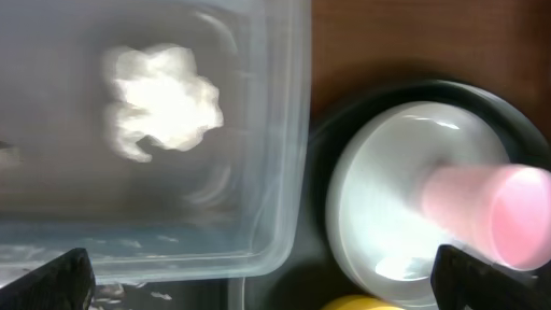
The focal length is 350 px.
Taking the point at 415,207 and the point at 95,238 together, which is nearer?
the point at 95,238

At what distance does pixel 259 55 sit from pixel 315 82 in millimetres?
59

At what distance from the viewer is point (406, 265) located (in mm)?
345

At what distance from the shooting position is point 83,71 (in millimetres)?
249

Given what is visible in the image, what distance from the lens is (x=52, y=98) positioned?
0.803 ft

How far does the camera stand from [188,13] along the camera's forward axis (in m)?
0.265

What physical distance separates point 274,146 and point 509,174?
0.583ft

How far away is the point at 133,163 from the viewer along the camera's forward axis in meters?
0.265

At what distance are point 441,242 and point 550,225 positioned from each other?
0.097 metres

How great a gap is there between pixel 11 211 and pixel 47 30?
0.132m

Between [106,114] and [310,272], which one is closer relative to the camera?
[106,114]

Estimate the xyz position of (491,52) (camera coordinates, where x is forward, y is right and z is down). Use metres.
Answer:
(0.356, 0.220, -0.105)

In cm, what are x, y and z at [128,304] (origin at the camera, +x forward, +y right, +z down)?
(27.5, -11.6, 11.8)

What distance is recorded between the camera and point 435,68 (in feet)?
1.114

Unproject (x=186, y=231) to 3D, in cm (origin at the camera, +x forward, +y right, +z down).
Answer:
(27.9, -7.1, 6.1)

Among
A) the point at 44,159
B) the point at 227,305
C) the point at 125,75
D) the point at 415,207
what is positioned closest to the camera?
the point at 125,75

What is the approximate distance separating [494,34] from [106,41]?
0.367 m

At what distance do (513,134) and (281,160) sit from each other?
288 mm

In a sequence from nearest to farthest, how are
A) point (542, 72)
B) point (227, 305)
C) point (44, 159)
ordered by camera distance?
point (44, 159), point (227, 305), point (542, 72)

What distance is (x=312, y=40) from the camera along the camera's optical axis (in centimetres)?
30.3

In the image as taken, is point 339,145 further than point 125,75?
Yes

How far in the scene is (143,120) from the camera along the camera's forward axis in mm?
224

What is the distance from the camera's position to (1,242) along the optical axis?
0.246 m
